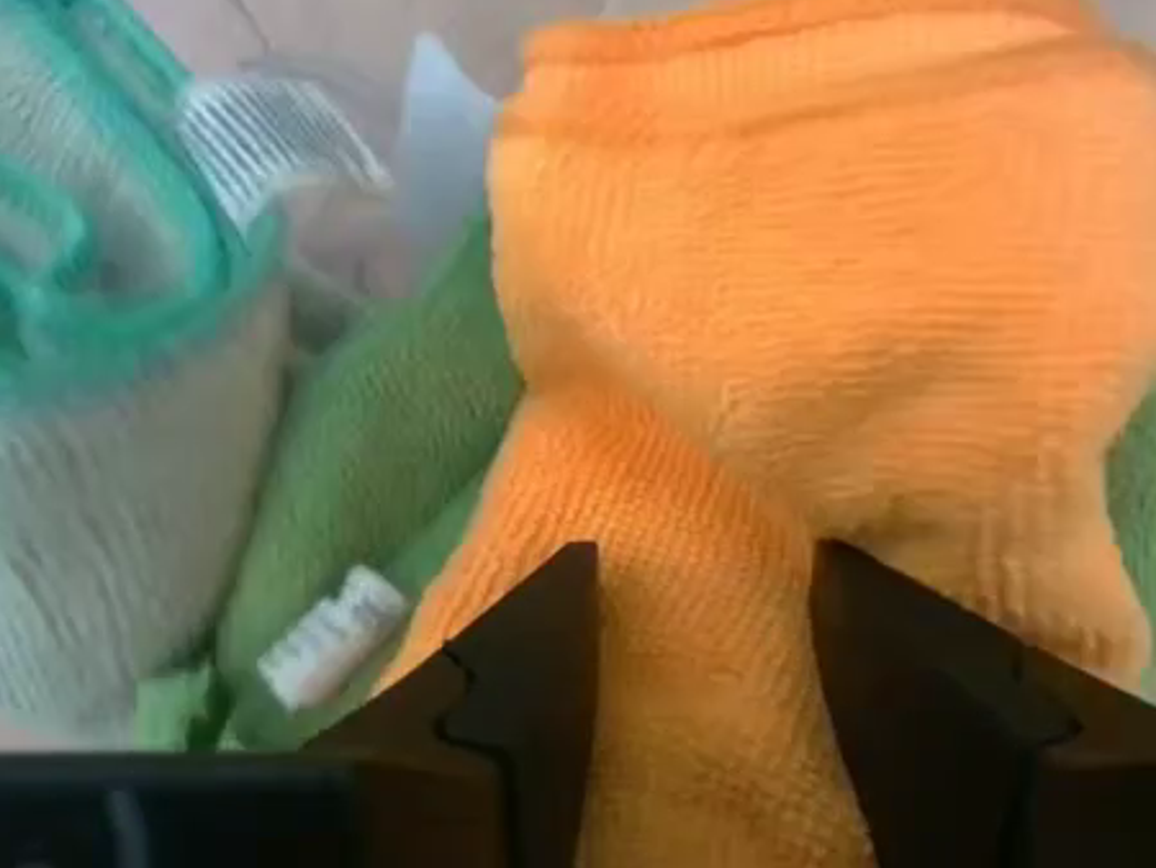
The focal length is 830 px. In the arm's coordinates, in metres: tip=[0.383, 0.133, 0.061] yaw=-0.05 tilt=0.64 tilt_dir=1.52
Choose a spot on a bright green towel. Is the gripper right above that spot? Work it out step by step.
Bright green towel: pixel (384, 484)
Where the gripper would land: (709, 582)
Offset right in the image ≈ -0.048 m
Offset up in the image ≈ 0.016 m
Image right, in the arm's axes = (cos(yaw), sin(yaw)) = (cos(-0.05), sin(-0.05)) = (0.999, -0.050)
Image up, in the arm's axes = (-sin(yaw), cos(yaw)) = (0.050, 0.999)
Move = offset right * image right + offset up * image up = -0.048 * (0.999, -0.050) + 0.016 * (0.050, 0.999) = (-0.047, 0.018) m
New position = tip + move = (0.383, 0.133) + (-0.047, 0.018) = (0.336, 0.151) m
Distance to move = sqrt((-0.047)^2 + 0.018^2) = 0.050 m
Lined up (within 0.02 m)? 0.050 >= 0.02, so no
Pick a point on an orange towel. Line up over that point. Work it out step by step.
Orange towel: pixel (836, 304)
Where the gripper would land: (709, 582)
Offset right in the image ≈ 0.012 m
Offset up in the image ≈ 0.027 m
Image right, in the arm's axes = (cos(yaw), sin(yaw)) = (cos(-0.05), sin(-0.05)) = (0.999, -0.050)
Image up, in the arm's axes = (-sin(yaw), cos(yaw)) = (0.050, 0.999)
Move = offset right * image right + offset up * image up = 0.012 * (0.999, -0.050) + 0.027 * (0.050, 0.999) = (0.013, 0.026) m
New position = tip + move = (0.383, 0.133) + (0.013, 0.026) = (0.396, 0.159) m
Distance to move = sqrt(0.013^2 + 0.026^2) = 0.029 m
Lined up before the move (within 0.02 m)? 0.029 >= 0.02, so no
